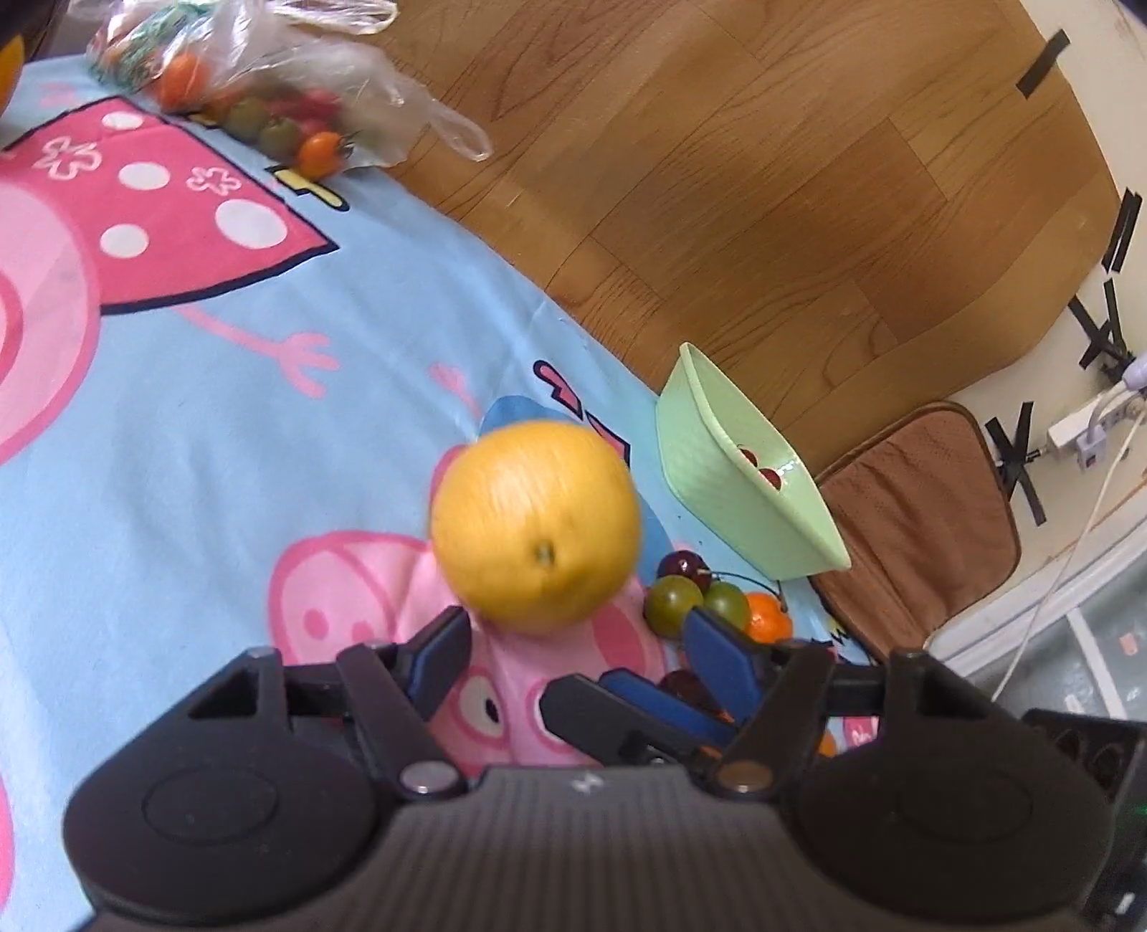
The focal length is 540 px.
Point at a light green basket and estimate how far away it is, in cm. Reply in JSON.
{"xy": [782, 529], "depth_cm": 32.4}
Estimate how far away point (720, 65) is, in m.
0.298
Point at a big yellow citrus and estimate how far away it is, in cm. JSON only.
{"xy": [535, 515], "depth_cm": 14.1}
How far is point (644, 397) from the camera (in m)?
0.398
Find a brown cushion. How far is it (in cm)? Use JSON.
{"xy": [922, 512], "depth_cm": 52.3}
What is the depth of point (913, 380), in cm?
44.4
